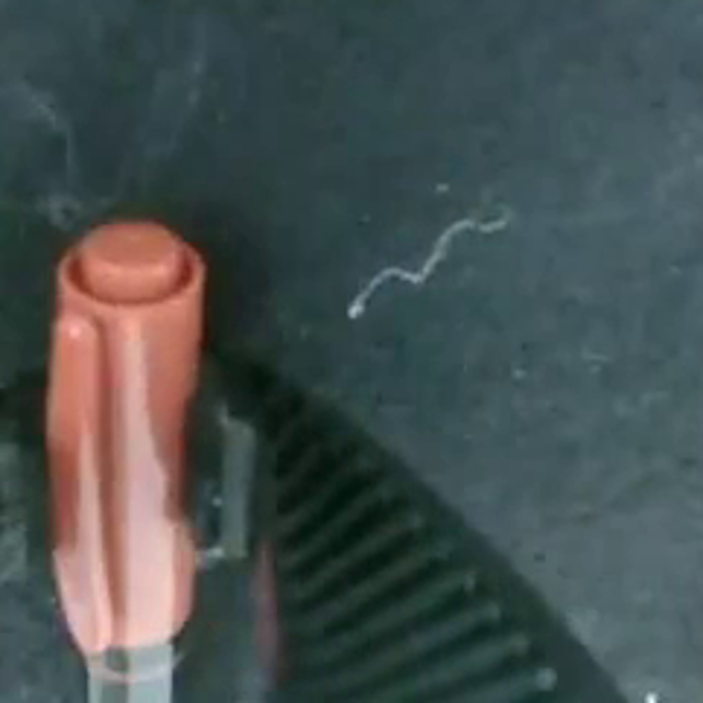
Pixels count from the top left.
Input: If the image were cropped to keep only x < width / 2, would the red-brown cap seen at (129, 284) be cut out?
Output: no
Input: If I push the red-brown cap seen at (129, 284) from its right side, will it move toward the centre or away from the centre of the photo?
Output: away from the centre
